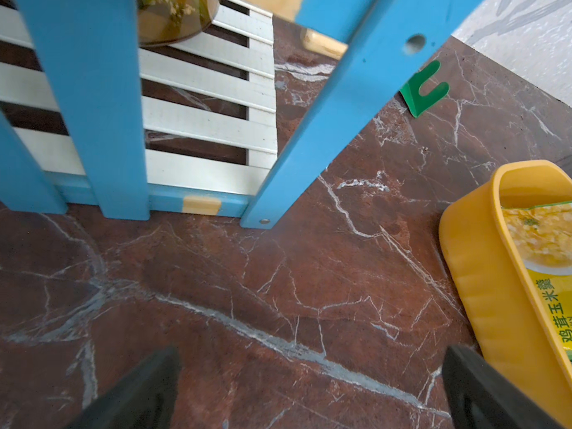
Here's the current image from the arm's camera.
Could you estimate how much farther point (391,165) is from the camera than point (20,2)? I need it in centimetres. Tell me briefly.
Around 19.4 cm, I think.
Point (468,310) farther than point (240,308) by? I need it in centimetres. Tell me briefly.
It's 5.5 cm farther away.
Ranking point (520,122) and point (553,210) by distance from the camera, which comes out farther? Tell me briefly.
Point (520,122), I'd say.
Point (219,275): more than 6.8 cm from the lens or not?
yes
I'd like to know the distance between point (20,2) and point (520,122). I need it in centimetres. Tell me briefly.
55.0 cm
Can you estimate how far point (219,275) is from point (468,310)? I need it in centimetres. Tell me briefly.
I get 20.0 cm.
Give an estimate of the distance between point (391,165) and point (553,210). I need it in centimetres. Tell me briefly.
~15.9 cm
